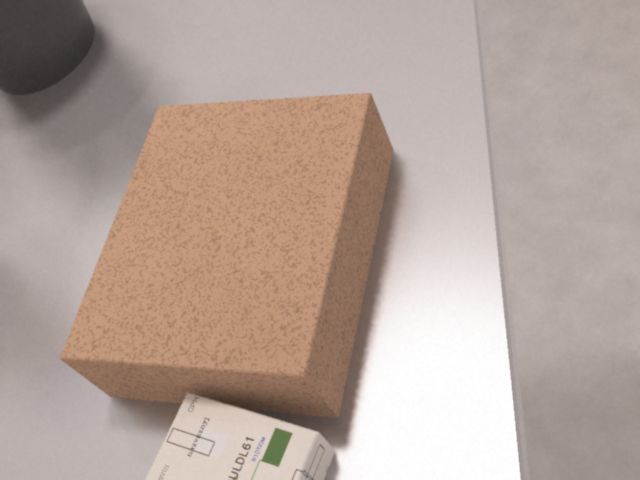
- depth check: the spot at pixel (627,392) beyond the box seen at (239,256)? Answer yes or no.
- yes
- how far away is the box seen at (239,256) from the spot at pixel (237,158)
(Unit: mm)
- 67 mm
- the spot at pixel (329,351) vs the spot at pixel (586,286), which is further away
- the spot at pixel (586,286)
